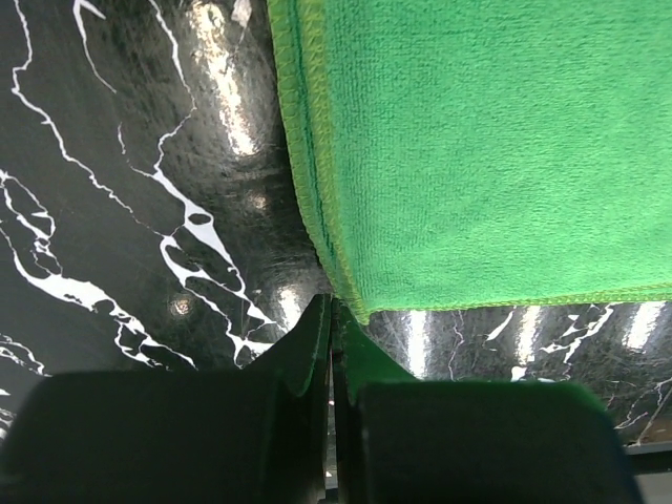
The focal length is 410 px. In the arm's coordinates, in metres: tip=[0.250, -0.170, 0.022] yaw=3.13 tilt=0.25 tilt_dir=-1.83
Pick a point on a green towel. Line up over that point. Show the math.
Green towel: pixel (481, 144)
Going straight down, the gripper lands at: (330, 282)
Gap right in the image ≈ 0.044 m
Gap up in the image ≈ 0.060 m
Image right, in the arm's axes = (cos(yaw), sin(yaw)) = (cos(3.13), sin(3.13)) = (-1.000, 0.012)
Image up, in the arm's axes = (-sin(yaw), cos(yaw)) = (-0.012, -1.000)
Move = gap right · image right + gap up · image up = 0.044 · (-1.000, 0.012) + 0.060 · (-0.012, -1.000) = (-0.045, -0.059) m
Target = tip + move = (0.250, -0.170) + (-0.045, -0.059) = (0.205, -0.229) m
Distance to move = √((-0.045)² + (-0.059)²) = 0.074 m
Lined up already (within 0.02 m)? 0.074 ≥ 0.02, so no
